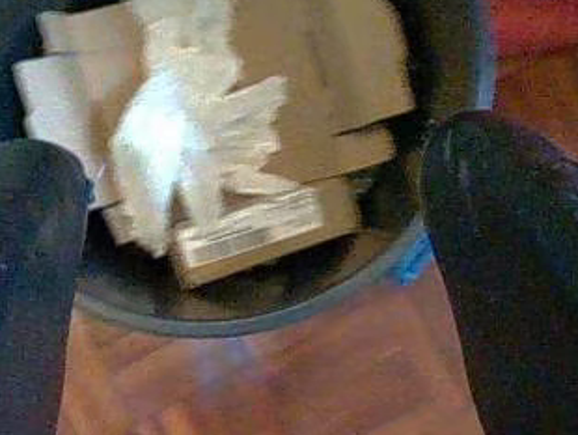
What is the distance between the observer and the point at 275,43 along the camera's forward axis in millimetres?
474

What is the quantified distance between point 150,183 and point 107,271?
62mm

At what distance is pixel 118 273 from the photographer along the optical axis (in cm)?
45.6

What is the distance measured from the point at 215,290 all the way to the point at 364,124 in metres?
0.14

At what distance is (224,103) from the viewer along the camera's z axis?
1.583 ft

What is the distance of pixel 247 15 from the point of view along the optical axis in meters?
0.48

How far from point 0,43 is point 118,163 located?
9.8cm

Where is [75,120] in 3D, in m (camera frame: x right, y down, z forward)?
(-0.135, -0.061, 0.474)

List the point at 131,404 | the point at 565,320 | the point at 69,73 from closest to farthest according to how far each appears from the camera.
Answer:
the point at 565,320, the point at 69,73, the point at 131,404

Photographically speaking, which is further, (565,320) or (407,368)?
(407,368)

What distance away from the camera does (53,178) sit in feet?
0.28

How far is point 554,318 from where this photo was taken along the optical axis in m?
0.07

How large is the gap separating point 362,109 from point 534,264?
395 millimetres

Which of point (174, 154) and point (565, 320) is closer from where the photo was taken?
point (565, 320)

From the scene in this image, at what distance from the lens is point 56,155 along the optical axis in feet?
0.30

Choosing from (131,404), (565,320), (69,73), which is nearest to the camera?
(565,320)

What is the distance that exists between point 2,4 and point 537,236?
16.95 inches

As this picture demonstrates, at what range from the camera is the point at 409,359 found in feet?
2.17

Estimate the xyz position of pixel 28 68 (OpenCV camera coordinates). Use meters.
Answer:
(-0.160, -0.091, 0.459)

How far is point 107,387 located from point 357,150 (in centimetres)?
31.5

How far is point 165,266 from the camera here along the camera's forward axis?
0.50 metres

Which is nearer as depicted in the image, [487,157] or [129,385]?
[487,157]

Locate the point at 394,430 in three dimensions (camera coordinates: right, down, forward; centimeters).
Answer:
(9.2, 18.6, 65.8)
